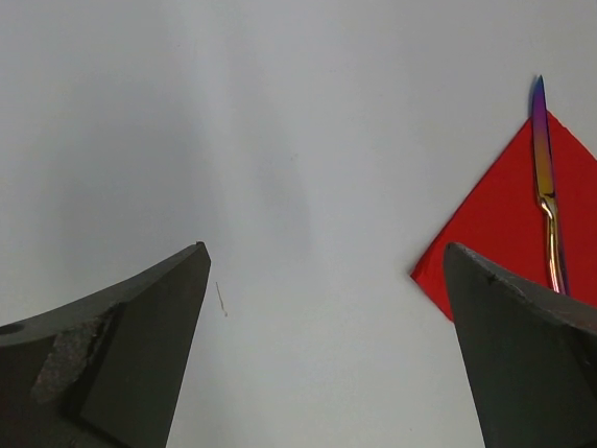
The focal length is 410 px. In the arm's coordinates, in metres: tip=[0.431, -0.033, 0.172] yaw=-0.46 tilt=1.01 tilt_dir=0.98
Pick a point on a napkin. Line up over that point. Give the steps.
Napkin: pixel (595, 233)
Where the gripper would land: (282, 253)
Error right in the image ≈ 0.284 m
Error up in the image ≈ 0.016 m
Image right, in the arm's axes = (cos(yaw), sin(yaw)) = (cos(-0.46), sin(-0.46)) = (0.896, -0.444)
Image up, in the arm's axes = (-sin(yaw), cos(yaw)) = (0.444, 0.896)
Move = error right * image right + error up * image up = 0.284 * (0.896, -0.444) + 0.016 * (0.444, 0.896) = (0.262, -0.112) m
New position = tip + move = (0.431, -0.033) + (0.262, -0.112) = (0.693, -0.145) m
Length of the move = sqrt(0.262^2 + (-0.112)^2) = 0.285 m
Lined up already (within 0.02 m)? 0.285 >= 0.02, so no
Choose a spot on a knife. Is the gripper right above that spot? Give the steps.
Knife: pixel (545, 187)
Where the gripper would land: (282, 253)
Error right in the image ≈ 0.228 m
Error up in the image ≈ 0.055 m
Image right, in the arm's axes = (cos(yaw), sin(yaw)) = (cos(-0.46), sin(-0.46)) = (0.896, -0.444)
Image up, in the arm's axes = (-sin(yaw), cos(yaw)) = (0.444, 0.896)
Move = error right * image right + error up * image up = 0.228 * (0.896, -0.444) + 0.055 * (0.444, 0.896) = (0.229, -0.052) m
New position = tip + move = (0.431, -0.033) + (0.229, -0.052) = (0.660, -0.085) m
Length of the move = sqrt(0.229^2 + (-0.052)^2) = 0.235 m
Lined up (within 0.02 m)? 0.235 >= 0.02, so no
